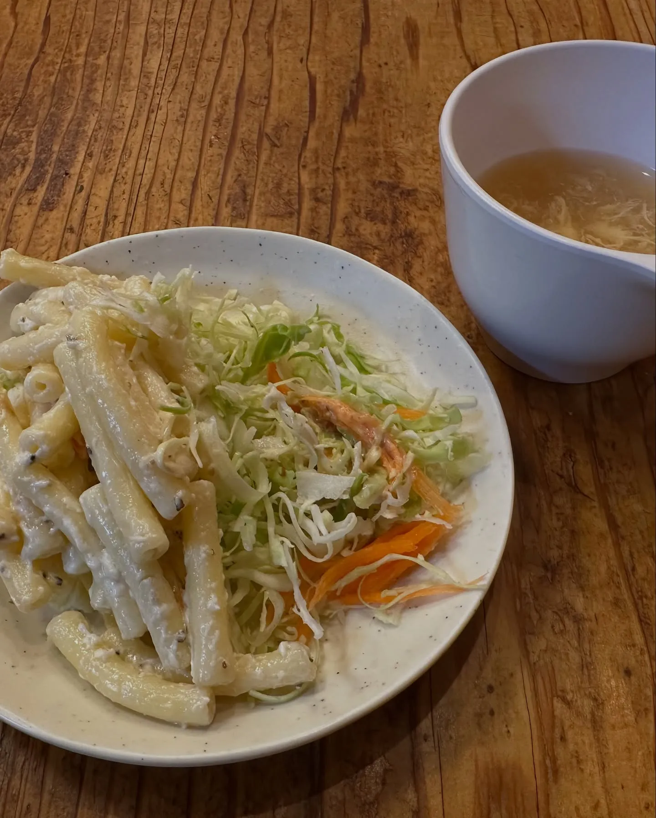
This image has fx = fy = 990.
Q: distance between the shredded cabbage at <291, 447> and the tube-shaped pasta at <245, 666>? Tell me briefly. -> Around 8.4 cm, point to point.
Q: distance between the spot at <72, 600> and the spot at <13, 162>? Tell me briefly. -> Around 23.7 cm, point to point.
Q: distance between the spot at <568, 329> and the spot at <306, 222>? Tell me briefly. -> Around 15.3 cm, point to point.
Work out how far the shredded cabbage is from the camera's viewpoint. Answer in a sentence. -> It's about 36.1 cm away.
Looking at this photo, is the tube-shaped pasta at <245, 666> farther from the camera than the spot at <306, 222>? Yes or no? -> no
